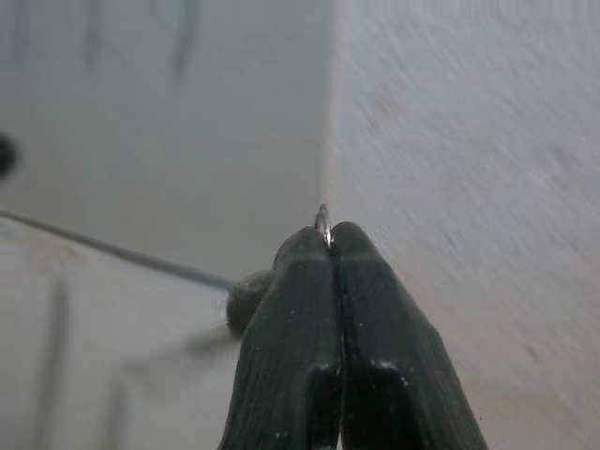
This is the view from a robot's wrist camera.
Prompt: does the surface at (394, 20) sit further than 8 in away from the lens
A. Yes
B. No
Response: B.

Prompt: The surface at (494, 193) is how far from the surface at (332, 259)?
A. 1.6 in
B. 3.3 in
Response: B.

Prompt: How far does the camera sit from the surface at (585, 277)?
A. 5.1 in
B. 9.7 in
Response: A.

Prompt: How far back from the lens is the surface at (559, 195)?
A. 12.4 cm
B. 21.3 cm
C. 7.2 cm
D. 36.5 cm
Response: A.

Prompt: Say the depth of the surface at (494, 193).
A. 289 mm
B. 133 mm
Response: B.

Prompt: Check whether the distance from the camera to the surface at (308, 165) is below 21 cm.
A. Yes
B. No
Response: A.

